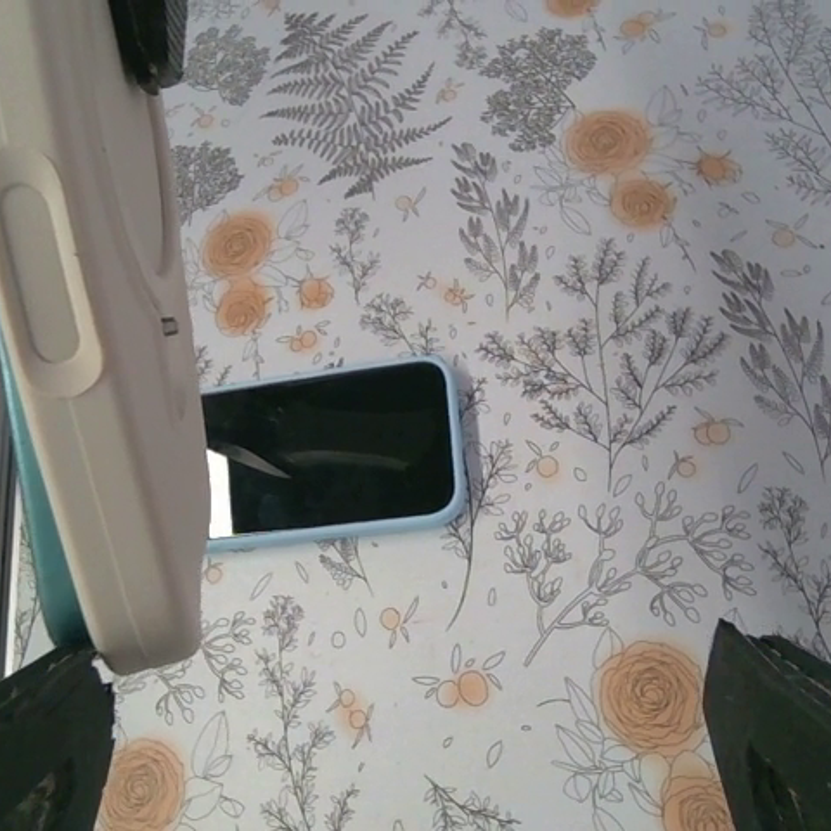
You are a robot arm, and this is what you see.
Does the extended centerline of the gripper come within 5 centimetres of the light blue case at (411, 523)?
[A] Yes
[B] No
B

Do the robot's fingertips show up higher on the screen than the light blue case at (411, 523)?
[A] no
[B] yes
A

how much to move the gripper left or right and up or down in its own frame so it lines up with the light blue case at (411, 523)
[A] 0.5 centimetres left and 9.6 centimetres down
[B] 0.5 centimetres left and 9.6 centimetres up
A

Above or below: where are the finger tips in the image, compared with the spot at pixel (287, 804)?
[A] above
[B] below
A

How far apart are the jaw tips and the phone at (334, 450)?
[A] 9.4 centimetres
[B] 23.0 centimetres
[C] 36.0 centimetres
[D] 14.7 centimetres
B

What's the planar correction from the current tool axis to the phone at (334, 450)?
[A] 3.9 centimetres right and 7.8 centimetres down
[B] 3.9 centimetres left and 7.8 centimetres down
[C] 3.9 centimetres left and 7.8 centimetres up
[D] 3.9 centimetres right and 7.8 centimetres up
B

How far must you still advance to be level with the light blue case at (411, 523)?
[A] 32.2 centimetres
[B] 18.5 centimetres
B

